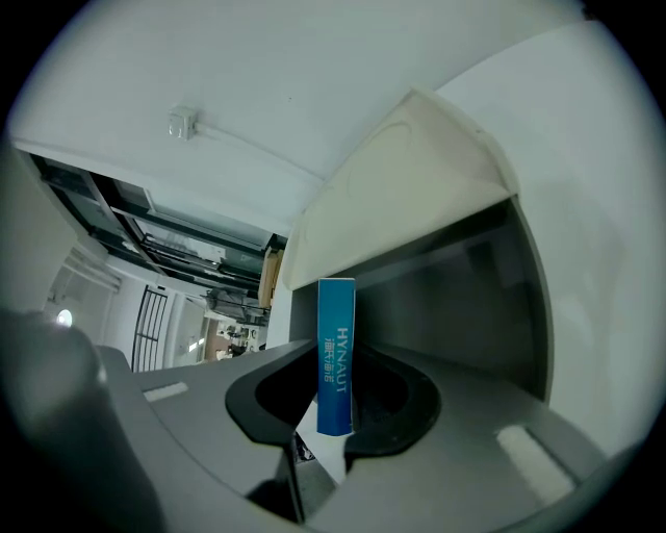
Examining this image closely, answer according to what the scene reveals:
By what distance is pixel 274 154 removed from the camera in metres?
0.395

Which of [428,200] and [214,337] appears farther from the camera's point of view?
[214,337]

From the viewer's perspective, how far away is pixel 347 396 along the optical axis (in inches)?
3.31

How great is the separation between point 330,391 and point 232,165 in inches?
24.09

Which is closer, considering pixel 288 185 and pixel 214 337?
pixel 288 185

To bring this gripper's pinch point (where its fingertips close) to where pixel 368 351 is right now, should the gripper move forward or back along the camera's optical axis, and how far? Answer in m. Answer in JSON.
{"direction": "back", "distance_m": 0.024}

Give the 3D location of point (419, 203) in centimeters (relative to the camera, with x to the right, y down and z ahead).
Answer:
(4.8, -3.3, 7.8)

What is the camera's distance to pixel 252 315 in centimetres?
294.9

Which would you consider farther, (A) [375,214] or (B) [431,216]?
(A) [375,214]

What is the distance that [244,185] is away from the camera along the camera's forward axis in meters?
0.489

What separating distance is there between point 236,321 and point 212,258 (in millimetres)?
1717

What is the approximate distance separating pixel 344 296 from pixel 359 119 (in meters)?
0.434

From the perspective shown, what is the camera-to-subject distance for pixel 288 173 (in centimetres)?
45.6

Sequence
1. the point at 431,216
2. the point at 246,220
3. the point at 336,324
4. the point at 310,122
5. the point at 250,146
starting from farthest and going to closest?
the point at 246,220, the point at 250,146, the point at 310,122, the point at 336,324, the point at 431,216

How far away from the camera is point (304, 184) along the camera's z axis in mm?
496

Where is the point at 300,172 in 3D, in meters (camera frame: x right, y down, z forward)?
(-0.103, -0.289, 0.453)

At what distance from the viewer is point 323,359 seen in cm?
8.9

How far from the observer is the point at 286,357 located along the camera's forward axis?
2.92 inches

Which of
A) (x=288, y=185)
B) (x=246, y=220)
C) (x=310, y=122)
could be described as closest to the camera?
(x=310, y=122)

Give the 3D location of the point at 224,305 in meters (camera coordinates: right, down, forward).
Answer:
(-1.973, 0.767, 2.476)

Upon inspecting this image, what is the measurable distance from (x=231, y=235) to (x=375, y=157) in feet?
5.192

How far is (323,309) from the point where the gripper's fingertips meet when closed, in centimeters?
2.7

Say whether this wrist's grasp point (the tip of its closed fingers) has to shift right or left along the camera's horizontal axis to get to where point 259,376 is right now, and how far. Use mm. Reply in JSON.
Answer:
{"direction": "left", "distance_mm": 24}

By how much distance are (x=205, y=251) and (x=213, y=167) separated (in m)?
1.579

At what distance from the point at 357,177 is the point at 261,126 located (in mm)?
389

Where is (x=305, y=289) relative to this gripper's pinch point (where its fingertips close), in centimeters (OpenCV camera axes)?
(-3.0, -1.7, 10.3)

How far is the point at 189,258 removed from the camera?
1629 millimetres
